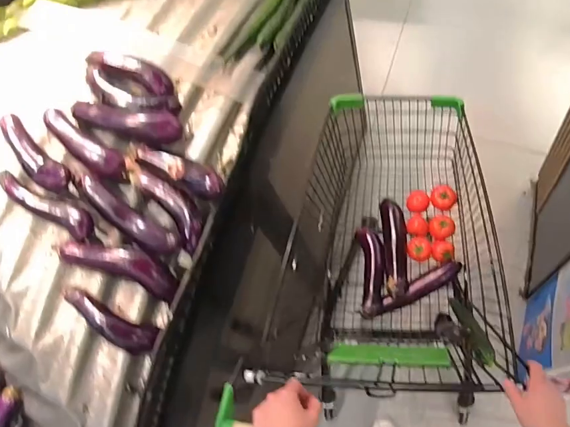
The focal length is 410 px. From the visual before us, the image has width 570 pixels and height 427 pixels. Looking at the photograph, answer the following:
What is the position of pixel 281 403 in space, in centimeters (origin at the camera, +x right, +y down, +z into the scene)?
(-1.3, 28.7, 57.7)

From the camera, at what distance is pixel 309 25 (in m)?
1.063

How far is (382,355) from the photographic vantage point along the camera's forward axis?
810 mm

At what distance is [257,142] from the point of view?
91.3cm

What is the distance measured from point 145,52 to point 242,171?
41.4 centimetres

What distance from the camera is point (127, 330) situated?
696 millimetres

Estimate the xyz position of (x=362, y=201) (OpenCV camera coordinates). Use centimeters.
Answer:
(23.4, -3.7, 123.4)

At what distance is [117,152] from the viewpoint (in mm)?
824

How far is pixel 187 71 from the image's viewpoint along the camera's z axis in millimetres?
933

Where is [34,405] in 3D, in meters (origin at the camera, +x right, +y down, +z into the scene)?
(-0.587, 0.404, 0.720)

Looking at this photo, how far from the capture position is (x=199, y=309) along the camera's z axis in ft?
2.685

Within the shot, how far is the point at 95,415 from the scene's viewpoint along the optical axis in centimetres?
64.9

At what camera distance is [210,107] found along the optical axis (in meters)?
0.923

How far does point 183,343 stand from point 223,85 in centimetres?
58.9
